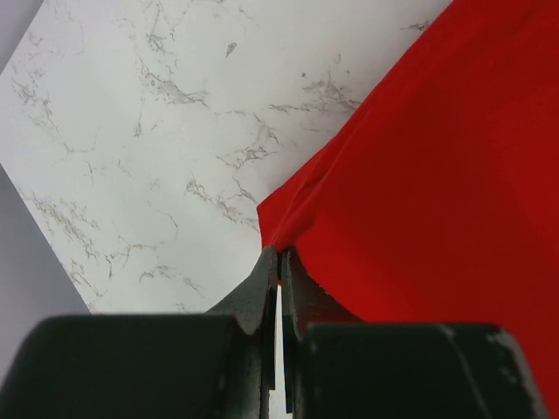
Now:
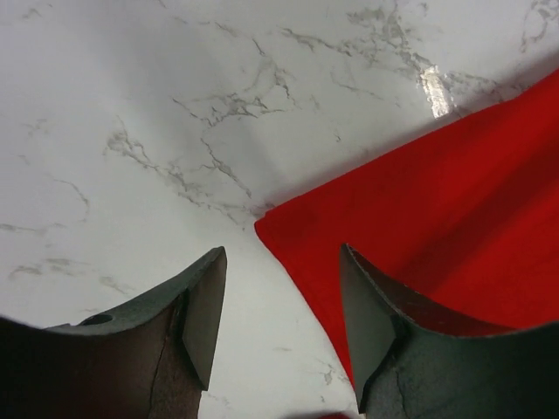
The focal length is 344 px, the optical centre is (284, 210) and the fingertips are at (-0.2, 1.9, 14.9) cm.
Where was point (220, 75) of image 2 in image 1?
[239, 138]
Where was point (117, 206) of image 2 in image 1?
[191, 227]
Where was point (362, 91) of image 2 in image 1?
[321, 130]
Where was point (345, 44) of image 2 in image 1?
[305, 105]
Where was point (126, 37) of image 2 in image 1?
[192, 128]
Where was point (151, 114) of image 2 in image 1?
[206, 167]
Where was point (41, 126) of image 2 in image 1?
[156, 183]
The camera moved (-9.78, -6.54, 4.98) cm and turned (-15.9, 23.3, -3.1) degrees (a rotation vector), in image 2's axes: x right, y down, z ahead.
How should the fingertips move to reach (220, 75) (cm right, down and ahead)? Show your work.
Same point in image 1: (239, 138)
Lens distortion: small
With the camera's turn undone = (239, 138) rotated by (15.9, -23.3, 3.1) degrees = (71, -2)
Disparity in x = 71 - 220 = -149 px
Pixels from centre = 71 - 284 = -213 px
Depth = (focal length * move right - pixels from centre * move ahead) / disparity = (344 * (-9.78) - (-213) * 4.98) / (-149) = (-3364.32 - (-1060.74)) / (-149) = -2303.58 / (-149) = 15.5 cm
Right of the camera = (x - centre x) * depth / focal length = (220 - 284) * 15.5 / 344 = -2.9 cm
Down from the camera = (y - centre y) * depth / focal length = (75 - 210) * 15.5 / 344 = -6.1 cm
From the fingertips = (right, down, depth) - fingertips = (-2.9, -6.1, 15.5) - (-0.2, 1.9, 14.9) = (-2.7, -8.0, 0.6) cm
Between the fingers? no
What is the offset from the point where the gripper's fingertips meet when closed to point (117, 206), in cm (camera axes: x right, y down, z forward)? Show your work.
Same point in image 1: (191, 227)
Lens distortion: small
With the camera's turn undone = (191, 227) rotated by (15.9, -23.3, 3.1) degrees = (6, 110)
Disparity in x = 6 - 117 = -111 px
Pixels from centre = 6 - 284 = -278 px
Depth = (focal length * move right - pixels from centre * move ahead) / disparity = (344 * (-9.78) - (-278) * 4.98) / (-111) = (-3364.32 - (-1384.44)) / (-111) = -1979.88 / (-111) = 17.8 cm
Right of the camera = (x - centre x) * depth / focal length = (117 - 284) * 17.8 / 344 = -8.6 cm
Down from the camera = (y - centre y) * depth / focal length = (206 - 210) * 17.8 / 344 = -0.2 cm
From the fingertips = (right, down, depth) - fingertips = (-8.6, -0.2, 17.8) - (-0.2, 1.9, 14.9) = (-8.4, -2.1, 2.9) cm
Between the fingers? no
